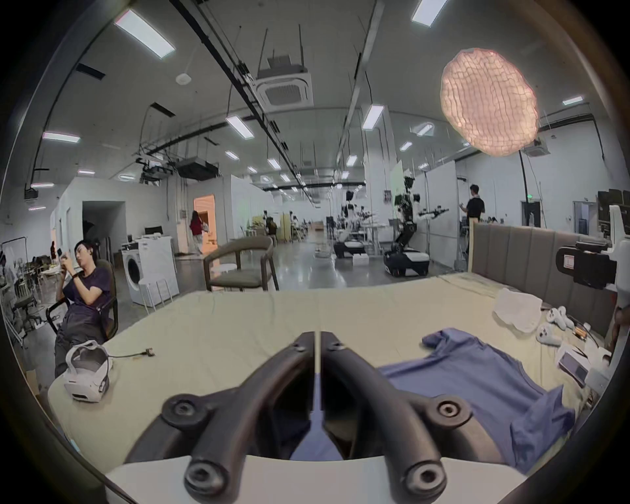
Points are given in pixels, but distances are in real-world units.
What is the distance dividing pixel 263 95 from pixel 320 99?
3.317 m

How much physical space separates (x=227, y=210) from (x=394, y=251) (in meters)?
6.116

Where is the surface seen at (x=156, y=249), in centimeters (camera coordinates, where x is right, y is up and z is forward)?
(-204.2, 3.4, 181.5)

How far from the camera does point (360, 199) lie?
300.73 inches

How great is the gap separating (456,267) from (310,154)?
7.739 m

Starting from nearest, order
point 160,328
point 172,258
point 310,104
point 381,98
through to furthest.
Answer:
point 160,328
point 172,258
point 310,104
point 381,98

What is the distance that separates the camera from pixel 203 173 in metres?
5.837

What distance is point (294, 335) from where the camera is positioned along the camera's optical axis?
603mm

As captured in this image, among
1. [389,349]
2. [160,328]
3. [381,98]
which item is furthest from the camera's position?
[381,98]

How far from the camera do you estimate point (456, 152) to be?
5.740m

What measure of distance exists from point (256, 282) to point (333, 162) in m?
8.201

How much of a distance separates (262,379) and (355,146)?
7.789 meters

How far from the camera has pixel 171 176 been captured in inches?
219.52

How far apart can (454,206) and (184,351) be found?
3.337 meters

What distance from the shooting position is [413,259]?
2476 millimetres

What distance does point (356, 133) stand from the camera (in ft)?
19.689

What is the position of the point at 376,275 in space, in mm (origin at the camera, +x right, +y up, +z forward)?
(962, -359, 2800)

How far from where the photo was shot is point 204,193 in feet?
21.053

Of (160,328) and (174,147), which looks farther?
(174,147)

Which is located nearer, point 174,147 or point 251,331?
point 251,331

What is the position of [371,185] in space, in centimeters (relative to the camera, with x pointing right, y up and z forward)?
(186.0, 223.0, 573.3)

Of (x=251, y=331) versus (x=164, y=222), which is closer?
(x=251, y=331)

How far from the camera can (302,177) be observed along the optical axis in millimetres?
8071
